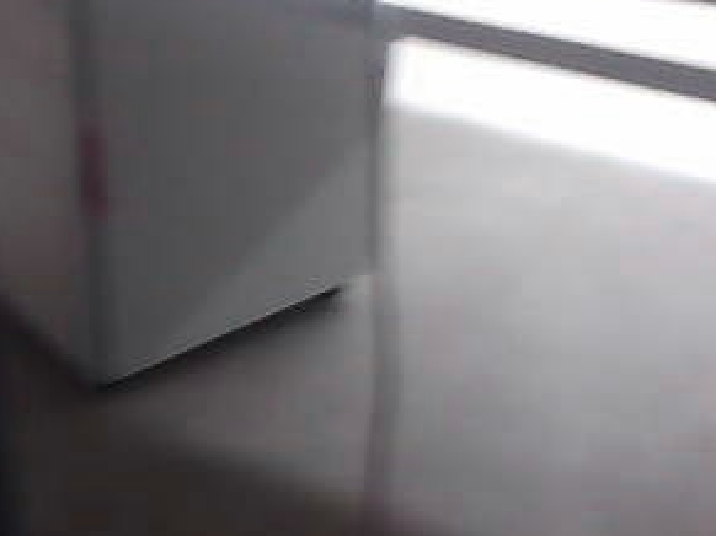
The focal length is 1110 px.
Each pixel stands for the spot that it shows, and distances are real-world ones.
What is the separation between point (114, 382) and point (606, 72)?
97.2 cm

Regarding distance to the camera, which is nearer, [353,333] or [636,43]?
[636,43]

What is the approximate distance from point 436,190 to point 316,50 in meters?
0.66

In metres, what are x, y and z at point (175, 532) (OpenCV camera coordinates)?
(-0.220, 0.322, 1.326)

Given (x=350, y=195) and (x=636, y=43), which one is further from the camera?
(x=350, y=195)

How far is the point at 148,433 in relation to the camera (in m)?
1.48

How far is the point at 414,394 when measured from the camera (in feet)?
5.26

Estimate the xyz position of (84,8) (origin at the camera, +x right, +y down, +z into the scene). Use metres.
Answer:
(-0.301, -0.285, 1.233)

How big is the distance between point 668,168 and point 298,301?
2.968ft

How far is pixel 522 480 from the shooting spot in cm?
146.6

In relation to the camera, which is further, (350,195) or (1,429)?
(350,195)

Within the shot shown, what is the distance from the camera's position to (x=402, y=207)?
2081 millimetres

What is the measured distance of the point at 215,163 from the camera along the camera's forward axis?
4.882ft

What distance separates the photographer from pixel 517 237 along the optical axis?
201.5cm

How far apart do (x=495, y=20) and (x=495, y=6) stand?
0.03 m

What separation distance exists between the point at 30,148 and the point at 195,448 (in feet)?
1.45

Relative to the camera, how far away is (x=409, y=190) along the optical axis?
7.014 feet

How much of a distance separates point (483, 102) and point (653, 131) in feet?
1.16

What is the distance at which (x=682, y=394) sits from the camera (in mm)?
1659

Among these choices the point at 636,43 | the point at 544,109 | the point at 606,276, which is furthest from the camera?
the point at 544,109

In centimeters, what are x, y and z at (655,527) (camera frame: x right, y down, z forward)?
(36.9, 32.4, 141.5)

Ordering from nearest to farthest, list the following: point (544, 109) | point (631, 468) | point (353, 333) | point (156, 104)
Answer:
point (156, 104)
point (631, 468)
point (353, 333)
point (544, 109)

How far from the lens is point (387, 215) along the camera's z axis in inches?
80.73
